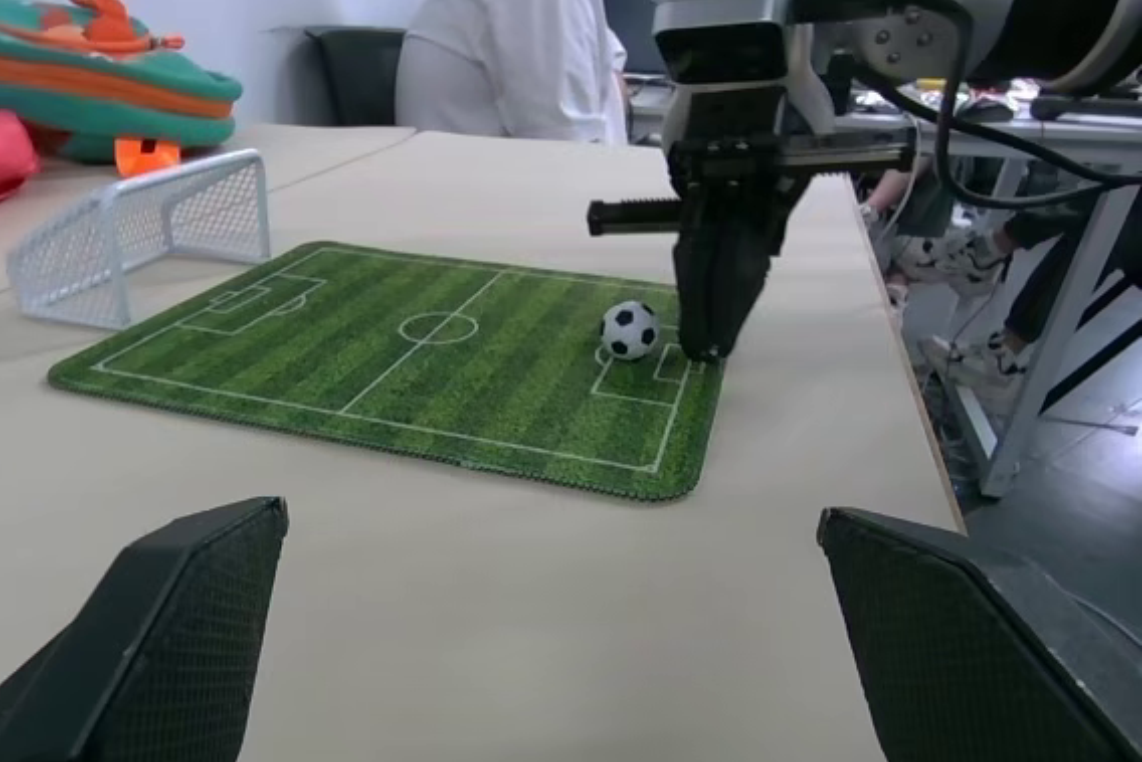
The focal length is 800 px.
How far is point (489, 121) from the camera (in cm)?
114.5
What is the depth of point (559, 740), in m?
0.151
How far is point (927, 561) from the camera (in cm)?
7.7
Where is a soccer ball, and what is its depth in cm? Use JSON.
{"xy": [630, 326], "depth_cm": 29.9}
